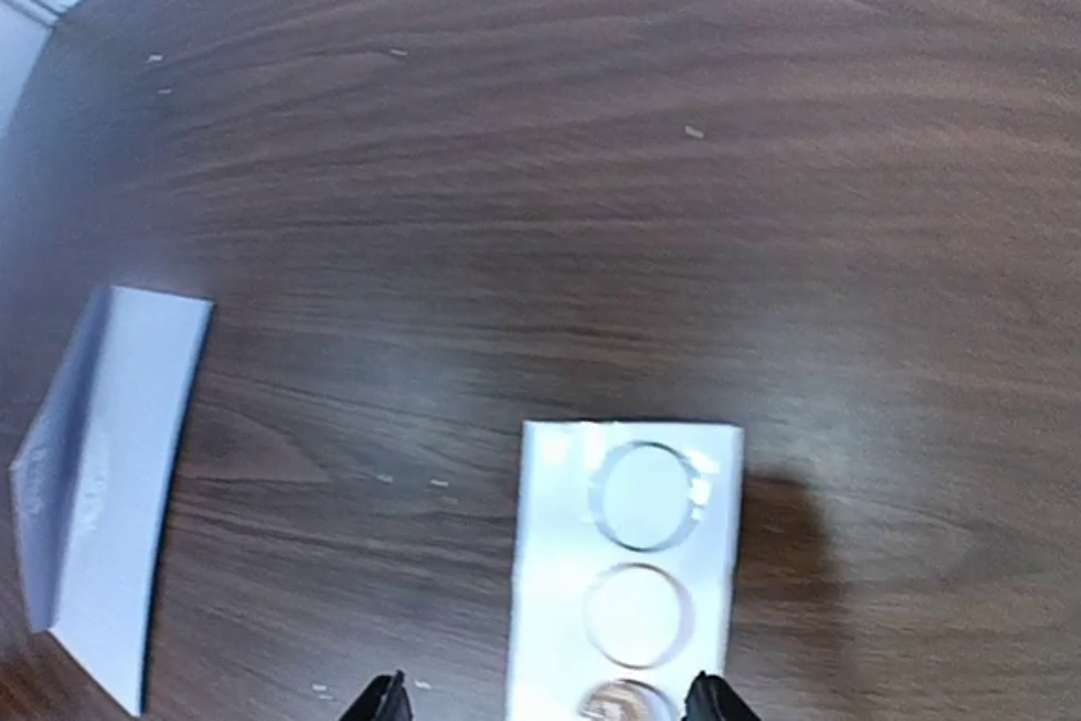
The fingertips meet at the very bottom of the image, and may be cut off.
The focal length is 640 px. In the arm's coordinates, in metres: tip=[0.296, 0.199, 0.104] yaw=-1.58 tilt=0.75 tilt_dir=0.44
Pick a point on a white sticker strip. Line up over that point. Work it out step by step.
White sticker strip: pixel (629, 505)
Where the gripper would land: (669, 626)
Offset right in the image ≈ -0.011 m
Offset up in the image ≈ 0.037 m
Image right, in the arm's axes = (cos(yaw), sin(yaw)) = (cos(-1.58), sin(-1.58)) = (-0.009, -1.000)
Image up, in the arm's axes = (-sin(yaw), cos(yaw)) = (1.000, -0.009)
Move = offset right · image right + offset up · image up = -0.011 · (-0.009, -1.000) + 0.037 · (1.000, -0.009) = (0.037, 0.011) m
Goal = tip + move = (0.296, 0.199) + (0.037, 0.011) = (0.333, 0.210) m
Length of the move = √(0.037² + 0.011²) = 0.039 m
Lined up before moving (within 0.02 m)? 0.039 ≥ 0.02, so no
